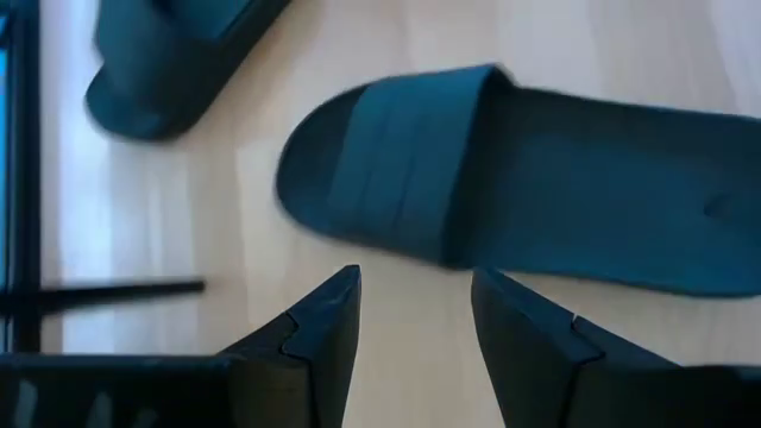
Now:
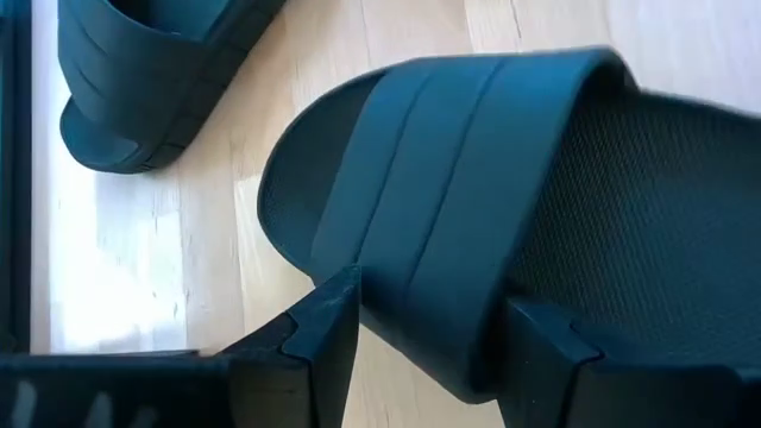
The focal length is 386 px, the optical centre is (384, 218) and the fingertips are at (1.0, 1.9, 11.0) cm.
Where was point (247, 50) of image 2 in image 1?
[249, 48]
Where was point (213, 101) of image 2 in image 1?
[219, 87]
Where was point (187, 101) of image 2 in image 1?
[201, 87]
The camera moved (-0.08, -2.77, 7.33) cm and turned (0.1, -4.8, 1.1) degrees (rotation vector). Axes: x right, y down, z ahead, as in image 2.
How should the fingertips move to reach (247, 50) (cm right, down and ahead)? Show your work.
Same point in image 1: (249, 48)
Lens distortion: small
Corrected for the turn = (249, 48) rotated by (-0.1, 4.8, -1.1) degrees = (281, 55)
Disparity in x = 281 - 247 = 34 px
Pixels from centre = 281 - 384 = -103 px
Depth = (focal length * move right - pixels from centre * move ahead) / disparity = (386 * (-0.08) - (-103) * 7.33) / 34 = (-30.88 - (-754.99)) / 34 = 724.11 / 34 = 21.3 cm
Right of the camera = (x - centre x) * depth / focal length = (247 - 384) * 21.3 / 386 = -7.6 cm
Down from the camera = (y - centre y) * depth / focal length = (50 - 218) * 21.3 / 386 = -9.3 cm
From the fingertips = (right, down, depth) - fingertips = (-7.6, -9.3, 21.3) - (1.0, 1.9, 11.0) = (-8.6, -11.2, 10.3) cm
Between the fingers? no
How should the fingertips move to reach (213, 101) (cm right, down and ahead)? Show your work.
Same point in image 1: (219, 87)
Lens distortion: small
Corrected for the turn = (219, 87) rotated by (-0.1, 4.8, -1.1) degrees = (254, 95)
Disparity in x = 254 - 213 = 41 px
Pixels from centre = 254 - 384 = -130 px
Depth = (focal length * move right - pixels from centre * move ahead) / disparity = (386 * (-0.08) - (-130) * 7.33) / 41 = (-30.88 - (-952.9)) / 41 = 922.02 / 41 = 22.5 cm
Right of the camera = (x - centre x) * depth / focal length = (213 - 384) * 22.5 / 386 = -10.0 cm
Down from the camera = (y - centre y) * depth / focal length = (101 - 218) * 22.5 / 386 = -6.8 cm
From the fingertips = (right, down, depth) - fingertips = (-10.0, -6.8, 22.5) - (1.0, 1.9, 11.0) = (-11.0, -8.7, 11.5) cm
Between the fingers? no
